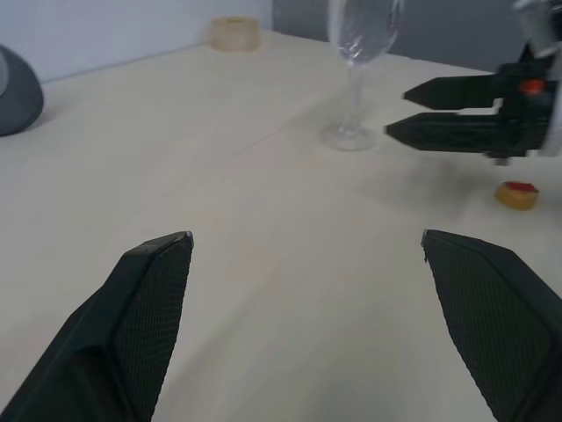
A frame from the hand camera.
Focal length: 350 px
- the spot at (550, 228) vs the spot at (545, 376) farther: The spot at (550, 228).
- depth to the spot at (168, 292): 8.2 centimetres.
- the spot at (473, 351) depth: 7.8 centimetres.
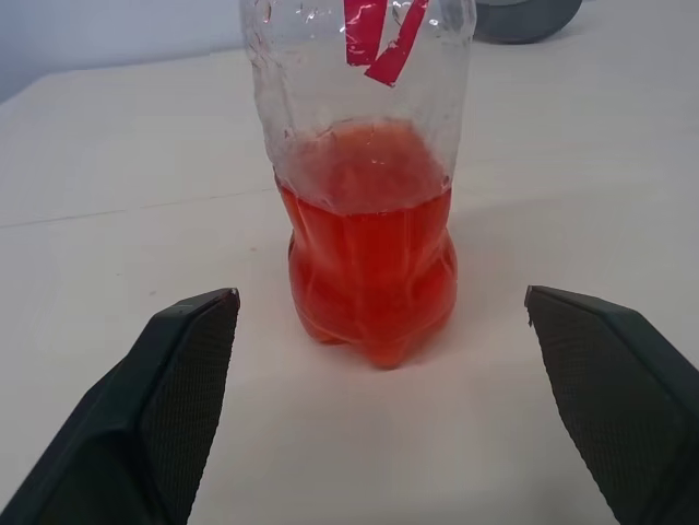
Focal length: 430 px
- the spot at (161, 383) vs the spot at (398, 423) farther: The spot at (398, 423).
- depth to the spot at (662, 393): 6.1 centimetres.
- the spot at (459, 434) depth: 12.9 centimetres.
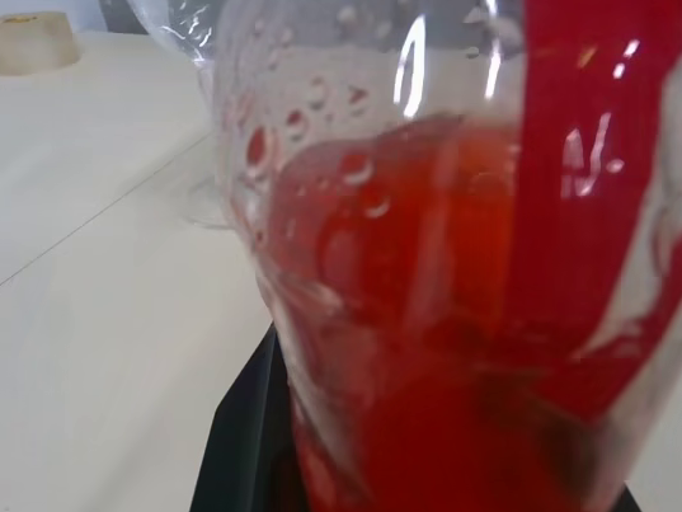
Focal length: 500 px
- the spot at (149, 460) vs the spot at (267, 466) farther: The spot at (149, 460).
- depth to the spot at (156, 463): 17.3 centimetres.
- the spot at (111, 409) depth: 19.2 centimetres.
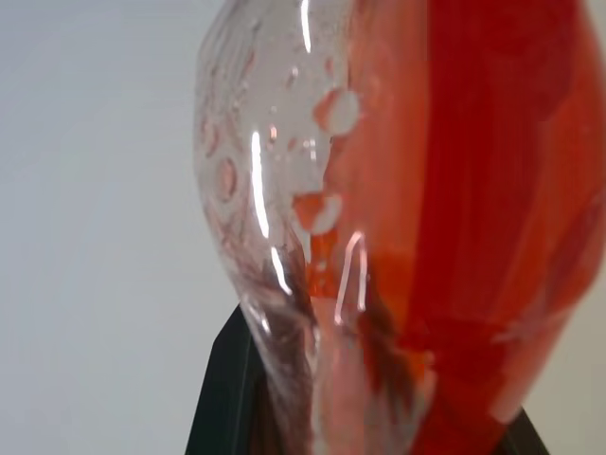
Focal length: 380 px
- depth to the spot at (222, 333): 7.4 centimetres.
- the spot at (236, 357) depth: 6.9 centimetres.
